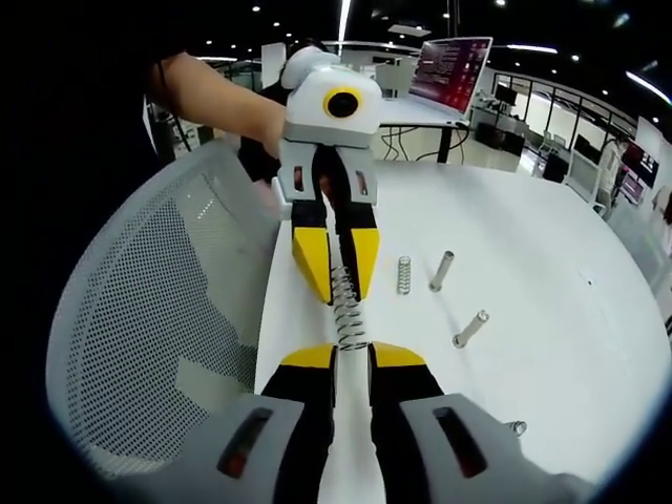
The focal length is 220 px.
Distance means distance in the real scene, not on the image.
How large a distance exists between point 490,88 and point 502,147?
1982 millimetres

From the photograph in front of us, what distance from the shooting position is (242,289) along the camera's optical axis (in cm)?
24.8

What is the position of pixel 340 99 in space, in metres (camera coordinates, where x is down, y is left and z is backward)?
(-0.105, 0.003, -0.132)

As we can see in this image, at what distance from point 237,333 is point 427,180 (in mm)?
489

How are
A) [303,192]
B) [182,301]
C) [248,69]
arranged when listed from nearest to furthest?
[303,192] → [182,301] → [248,69]

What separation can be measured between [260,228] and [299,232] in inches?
8.13

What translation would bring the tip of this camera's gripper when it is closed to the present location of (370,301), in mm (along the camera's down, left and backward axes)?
(-1, -24, -122)

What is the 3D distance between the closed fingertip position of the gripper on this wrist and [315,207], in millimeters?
95

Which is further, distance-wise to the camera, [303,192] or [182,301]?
[182,301]

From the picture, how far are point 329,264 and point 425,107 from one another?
23.42 inches

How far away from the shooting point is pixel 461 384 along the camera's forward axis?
0.549 ft

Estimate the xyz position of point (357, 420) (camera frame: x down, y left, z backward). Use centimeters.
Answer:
(15.0, -1.1, -15.1)

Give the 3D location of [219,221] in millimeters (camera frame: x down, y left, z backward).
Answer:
(-34, 155, -244)

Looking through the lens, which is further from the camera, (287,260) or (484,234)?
(484,234)

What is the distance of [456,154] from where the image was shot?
309.8 cm

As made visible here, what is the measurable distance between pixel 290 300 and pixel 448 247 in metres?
0.24

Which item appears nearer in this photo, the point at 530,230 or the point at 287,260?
the point at 287,260

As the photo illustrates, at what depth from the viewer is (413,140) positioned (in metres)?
3.37

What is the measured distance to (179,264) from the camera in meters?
0.18

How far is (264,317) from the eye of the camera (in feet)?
0.76

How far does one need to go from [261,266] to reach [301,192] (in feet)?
0.59

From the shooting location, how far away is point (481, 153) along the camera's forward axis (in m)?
3.31

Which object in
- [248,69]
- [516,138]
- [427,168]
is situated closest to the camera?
[427,168]

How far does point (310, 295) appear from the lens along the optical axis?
0.834 ft

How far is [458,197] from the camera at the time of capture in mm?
431

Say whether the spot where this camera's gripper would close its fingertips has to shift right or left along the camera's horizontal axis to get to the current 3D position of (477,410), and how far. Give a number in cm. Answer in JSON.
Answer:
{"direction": "right", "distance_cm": 3.6}

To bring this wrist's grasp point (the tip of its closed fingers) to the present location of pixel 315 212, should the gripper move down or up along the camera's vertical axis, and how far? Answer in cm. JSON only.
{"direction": "up", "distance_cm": 8.6}
